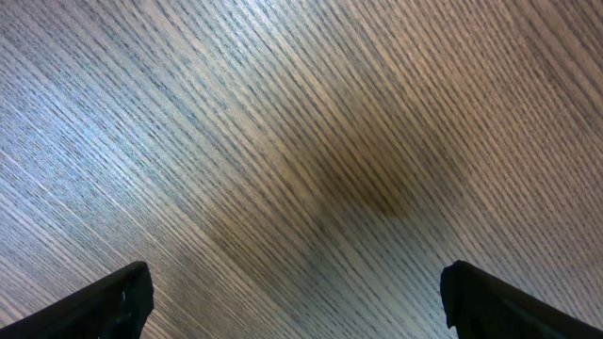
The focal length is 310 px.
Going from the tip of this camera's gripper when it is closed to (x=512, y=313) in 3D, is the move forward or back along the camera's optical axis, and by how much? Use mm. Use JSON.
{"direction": "back", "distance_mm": 28}

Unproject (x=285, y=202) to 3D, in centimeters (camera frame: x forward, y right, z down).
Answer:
(11.8, -0.7, 1.3)

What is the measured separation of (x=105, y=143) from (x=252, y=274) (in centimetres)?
7.6

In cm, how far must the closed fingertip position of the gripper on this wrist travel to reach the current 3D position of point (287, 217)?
2.9

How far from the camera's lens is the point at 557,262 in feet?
0.397

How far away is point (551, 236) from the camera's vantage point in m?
0.119

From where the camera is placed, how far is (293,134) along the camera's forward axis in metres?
0.112

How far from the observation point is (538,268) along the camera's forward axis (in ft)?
0.399

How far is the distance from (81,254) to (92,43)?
83 mm

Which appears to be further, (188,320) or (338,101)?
(188,320)

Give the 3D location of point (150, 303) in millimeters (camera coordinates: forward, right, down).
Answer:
(95, -48, 42)

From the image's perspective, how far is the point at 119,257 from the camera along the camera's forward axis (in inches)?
4.89

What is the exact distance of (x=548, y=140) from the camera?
0.111m

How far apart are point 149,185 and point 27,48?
0.063 m

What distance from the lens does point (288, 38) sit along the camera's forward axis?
4.13 inches

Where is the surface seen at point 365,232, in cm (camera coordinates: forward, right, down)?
(12.0, 2.4, 2.4)

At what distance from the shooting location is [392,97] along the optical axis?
10.9cm

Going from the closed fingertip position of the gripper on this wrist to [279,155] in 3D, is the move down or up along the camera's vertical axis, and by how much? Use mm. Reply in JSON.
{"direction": "up", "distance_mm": 39}

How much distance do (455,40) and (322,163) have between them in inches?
2.46

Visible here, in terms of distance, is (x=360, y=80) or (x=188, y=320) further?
(x=188, y=320)

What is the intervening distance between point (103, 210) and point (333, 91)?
3.96 inches

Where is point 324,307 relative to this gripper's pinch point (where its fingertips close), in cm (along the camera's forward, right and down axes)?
(3.2, 1.0, 2.4)

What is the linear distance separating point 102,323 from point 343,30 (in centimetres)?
10.9

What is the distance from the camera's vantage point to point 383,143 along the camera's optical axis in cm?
11.2
